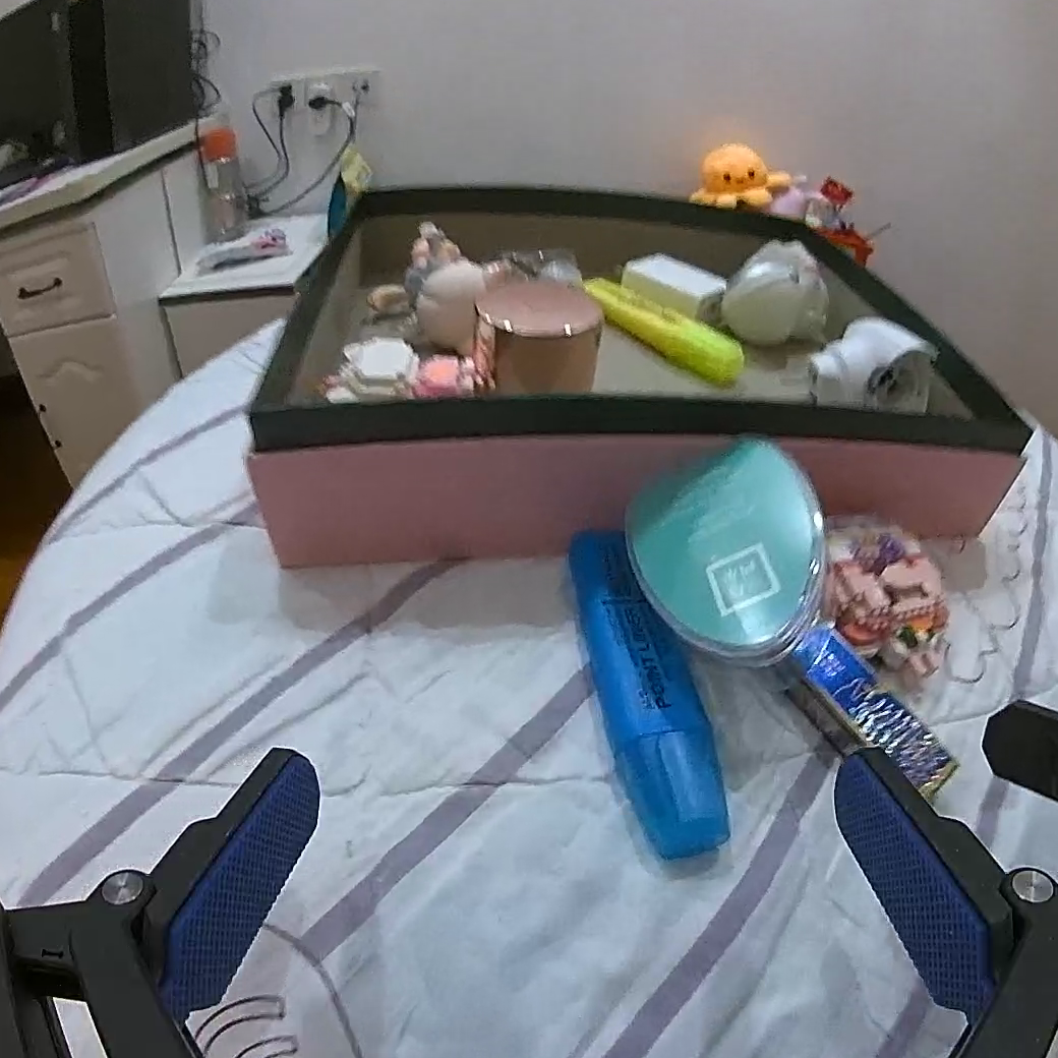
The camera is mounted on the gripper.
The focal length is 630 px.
> how wide would u say the blue highlighter is
(in millimetres)
26
> Find the true width of the teal case. (in millimetres)
50
> Distance from the pink box near (586, 498) to the white bedspread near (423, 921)? (in millimetres)
126
